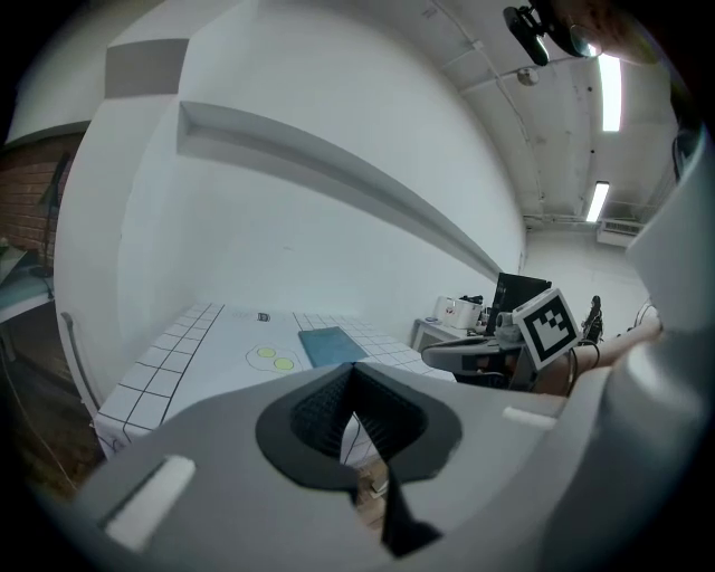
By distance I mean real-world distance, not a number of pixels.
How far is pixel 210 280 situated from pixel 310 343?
48.6 cm

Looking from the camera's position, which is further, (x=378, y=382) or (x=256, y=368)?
(x=256, y=368)

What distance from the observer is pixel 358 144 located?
23.56 inches

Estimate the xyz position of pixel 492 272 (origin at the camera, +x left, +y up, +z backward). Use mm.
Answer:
(-2001, 178, -2100)

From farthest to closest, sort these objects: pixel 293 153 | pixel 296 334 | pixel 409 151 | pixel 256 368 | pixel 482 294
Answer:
1. pixel 482 294
2. pixel 409 151
3. pixel 293 153
4. pixel 296 334
5. pixel 256 368

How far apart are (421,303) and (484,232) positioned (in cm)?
101.6

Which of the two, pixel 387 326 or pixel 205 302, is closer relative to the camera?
pixel 205 302

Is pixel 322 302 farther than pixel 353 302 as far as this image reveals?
No

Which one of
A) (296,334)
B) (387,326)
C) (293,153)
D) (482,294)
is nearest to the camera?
(296,334)

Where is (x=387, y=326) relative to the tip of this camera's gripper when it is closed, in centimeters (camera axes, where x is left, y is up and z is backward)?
(-19.5, -23.2, -98.3)

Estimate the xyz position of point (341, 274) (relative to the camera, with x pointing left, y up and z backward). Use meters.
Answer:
(0.077, 0.050, -0.847)

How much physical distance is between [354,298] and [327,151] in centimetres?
72.4

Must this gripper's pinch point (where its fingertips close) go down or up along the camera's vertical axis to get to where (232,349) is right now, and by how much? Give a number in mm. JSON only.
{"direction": "down", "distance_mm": 108}

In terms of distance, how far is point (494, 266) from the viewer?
6.174 ft

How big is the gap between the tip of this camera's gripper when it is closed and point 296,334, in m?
0.489

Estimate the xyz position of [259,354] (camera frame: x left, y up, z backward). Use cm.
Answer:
(23.9, -17.5, -36.6)

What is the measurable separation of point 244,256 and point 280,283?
191 mm

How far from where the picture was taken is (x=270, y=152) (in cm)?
56.0

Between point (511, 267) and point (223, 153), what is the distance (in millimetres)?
3771

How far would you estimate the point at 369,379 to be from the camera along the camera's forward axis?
0.087 meters

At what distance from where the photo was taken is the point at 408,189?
788mm

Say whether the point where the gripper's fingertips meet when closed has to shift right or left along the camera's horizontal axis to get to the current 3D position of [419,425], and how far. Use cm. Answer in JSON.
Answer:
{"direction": "right", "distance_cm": 1.7}

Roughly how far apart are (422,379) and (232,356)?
0.418 meters

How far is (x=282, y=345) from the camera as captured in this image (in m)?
0.441

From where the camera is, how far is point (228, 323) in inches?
18.34

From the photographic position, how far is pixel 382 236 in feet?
3.075

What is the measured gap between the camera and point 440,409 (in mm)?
53
